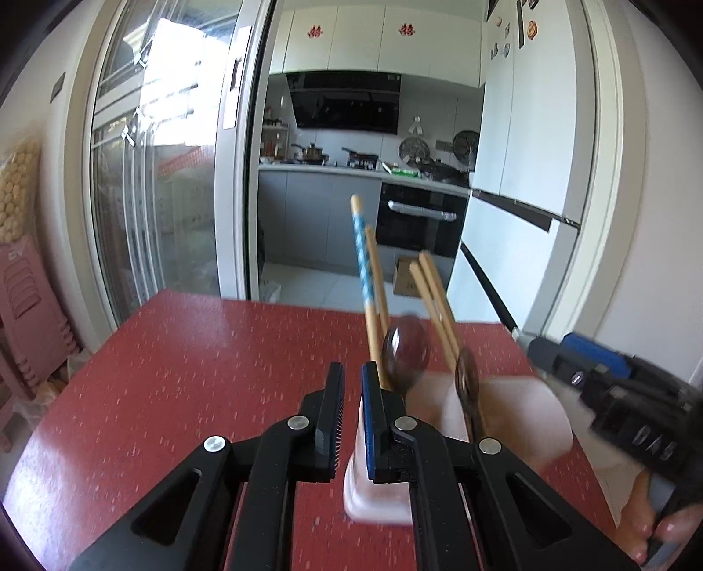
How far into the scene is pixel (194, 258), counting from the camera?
60.8 cm

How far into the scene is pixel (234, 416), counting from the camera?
26.8 cm

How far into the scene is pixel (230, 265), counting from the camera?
50.0 cm

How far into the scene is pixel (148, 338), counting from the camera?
35.1 cm

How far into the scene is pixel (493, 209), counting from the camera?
84.6 cm

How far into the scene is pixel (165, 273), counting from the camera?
60.4 cm

